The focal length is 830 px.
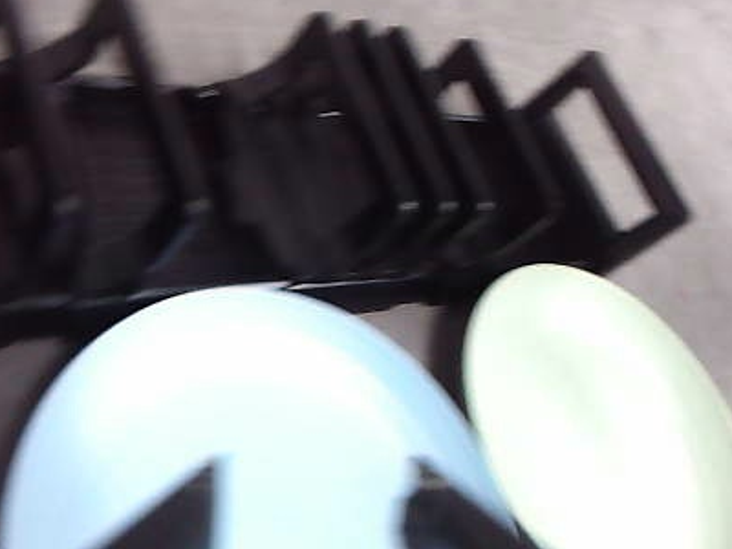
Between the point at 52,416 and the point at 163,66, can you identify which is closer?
the point at 52,416

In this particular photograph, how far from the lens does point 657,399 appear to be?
48.3 cm

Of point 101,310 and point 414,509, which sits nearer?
point 414,509

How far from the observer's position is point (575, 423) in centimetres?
43.8

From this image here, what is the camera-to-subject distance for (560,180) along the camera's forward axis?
0.508m

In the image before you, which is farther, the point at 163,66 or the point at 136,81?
the point at 163,66

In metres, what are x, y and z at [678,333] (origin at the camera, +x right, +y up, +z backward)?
(0.199, -0.039, -0.545)

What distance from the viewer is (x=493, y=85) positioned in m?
0.421

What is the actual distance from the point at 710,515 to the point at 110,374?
1.117ft

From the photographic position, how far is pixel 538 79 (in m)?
0.614

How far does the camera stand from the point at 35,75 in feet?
0.852

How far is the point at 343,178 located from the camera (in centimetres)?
39.1

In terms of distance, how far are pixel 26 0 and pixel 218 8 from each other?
0.107 m

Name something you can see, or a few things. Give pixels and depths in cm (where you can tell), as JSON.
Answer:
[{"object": "plate rack", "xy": [213, 189]}, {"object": "blue plate", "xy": [247, 482], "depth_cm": 31.3}]

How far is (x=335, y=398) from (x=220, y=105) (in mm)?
145

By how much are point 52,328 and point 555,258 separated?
29.5 centimetres

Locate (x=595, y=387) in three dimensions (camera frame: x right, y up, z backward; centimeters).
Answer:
(12.6, -6.2, -46.3)

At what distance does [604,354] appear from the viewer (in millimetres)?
480
